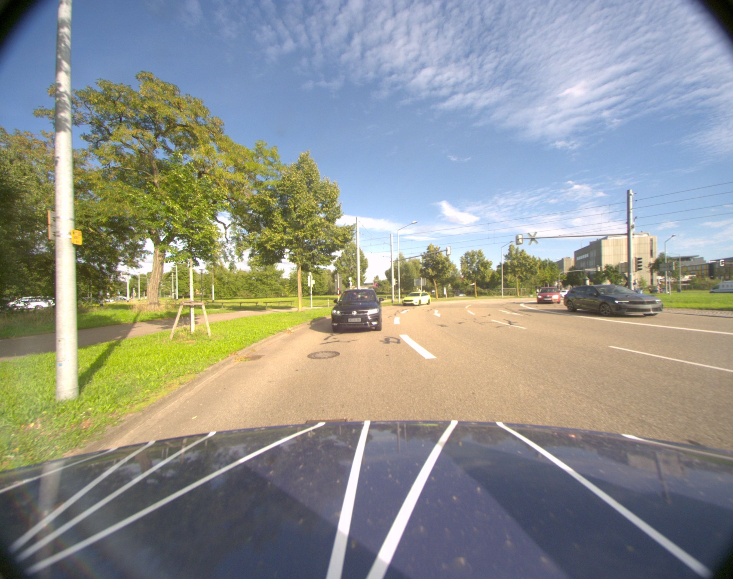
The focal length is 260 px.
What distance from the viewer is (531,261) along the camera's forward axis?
48.1 meters

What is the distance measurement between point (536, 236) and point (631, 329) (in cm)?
1727

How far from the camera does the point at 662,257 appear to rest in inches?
2633

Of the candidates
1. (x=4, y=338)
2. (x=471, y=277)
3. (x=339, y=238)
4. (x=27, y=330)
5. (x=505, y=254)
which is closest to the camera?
(x=4, y=338)

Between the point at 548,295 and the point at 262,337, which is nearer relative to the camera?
the point at 262,337

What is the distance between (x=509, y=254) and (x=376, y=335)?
167 ft

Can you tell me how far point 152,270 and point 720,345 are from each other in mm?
26365

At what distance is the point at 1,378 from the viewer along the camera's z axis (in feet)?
16.6

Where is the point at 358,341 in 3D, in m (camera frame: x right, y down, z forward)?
(-0.30, 1.62, 8.50)

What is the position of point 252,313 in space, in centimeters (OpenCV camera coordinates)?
(-885, 165, 1966)

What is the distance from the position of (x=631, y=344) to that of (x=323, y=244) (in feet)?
54.5

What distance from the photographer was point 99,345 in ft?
27.9

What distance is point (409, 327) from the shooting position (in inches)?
436

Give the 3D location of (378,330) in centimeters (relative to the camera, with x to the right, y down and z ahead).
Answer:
(41, 150, 1010)

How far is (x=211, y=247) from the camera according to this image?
315 inches

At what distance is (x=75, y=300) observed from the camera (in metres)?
19.2

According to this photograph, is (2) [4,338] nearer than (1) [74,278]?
Yes

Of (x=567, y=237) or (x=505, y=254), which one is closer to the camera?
(x=567, y=237)

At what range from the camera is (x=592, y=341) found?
7.31 metres

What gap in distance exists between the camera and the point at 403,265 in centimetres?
4741

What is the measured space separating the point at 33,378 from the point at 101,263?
826 inches

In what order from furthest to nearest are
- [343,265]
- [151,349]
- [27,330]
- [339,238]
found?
[343,265] > [339,238] > [27,330] > [151,349]

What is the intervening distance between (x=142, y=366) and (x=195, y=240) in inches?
149
